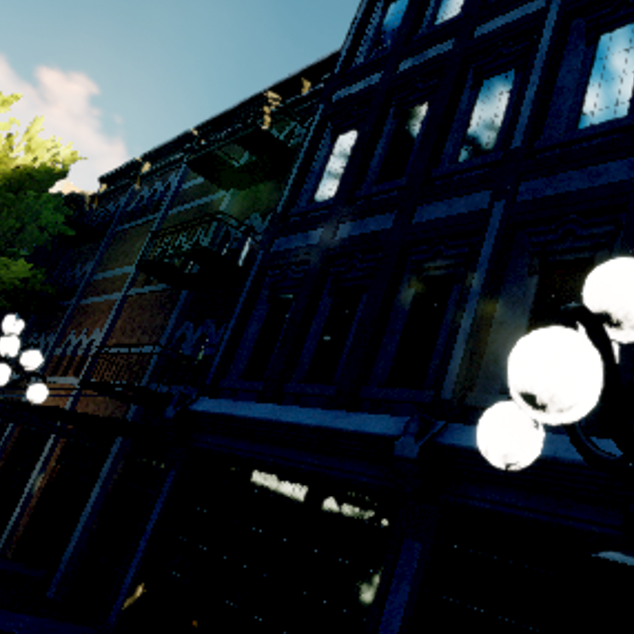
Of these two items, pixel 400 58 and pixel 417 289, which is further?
pixel 400 58

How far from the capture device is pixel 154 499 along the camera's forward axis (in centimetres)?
1065

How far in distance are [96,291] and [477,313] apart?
16786mm

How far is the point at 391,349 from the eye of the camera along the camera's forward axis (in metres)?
8.18

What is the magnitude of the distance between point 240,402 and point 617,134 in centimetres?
580

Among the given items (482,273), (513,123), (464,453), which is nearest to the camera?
(464,453)

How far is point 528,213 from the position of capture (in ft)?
23.5

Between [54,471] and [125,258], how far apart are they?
20.9 feet

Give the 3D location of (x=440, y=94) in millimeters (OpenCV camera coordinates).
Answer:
(1733, -3102, 9489)

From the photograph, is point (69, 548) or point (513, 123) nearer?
point (513, 123)

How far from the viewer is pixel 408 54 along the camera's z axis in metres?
10.8

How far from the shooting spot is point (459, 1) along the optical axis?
34.9ft

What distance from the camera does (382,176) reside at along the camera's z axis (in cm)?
1011

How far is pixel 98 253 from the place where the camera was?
2295 centimetres

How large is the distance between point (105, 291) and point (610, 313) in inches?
799

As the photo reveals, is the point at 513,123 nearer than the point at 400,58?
Yes

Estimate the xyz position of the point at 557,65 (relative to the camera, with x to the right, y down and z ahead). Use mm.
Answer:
(2882, -3005, 8005)

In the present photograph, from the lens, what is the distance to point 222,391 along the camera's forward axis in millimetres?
10895

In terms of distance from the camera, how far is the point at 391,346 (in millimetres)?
8190

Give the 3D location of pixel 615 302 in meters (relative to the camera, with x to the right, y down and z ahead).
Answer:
(0.85, -0.04, 1.94)

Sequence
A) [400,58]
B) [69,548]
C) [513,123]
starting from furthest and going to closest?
[69,548]
[400,58]
[513,123]

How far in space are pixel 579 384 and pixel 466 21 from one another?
939 centimetres

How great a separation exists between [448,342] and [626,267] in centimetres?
529
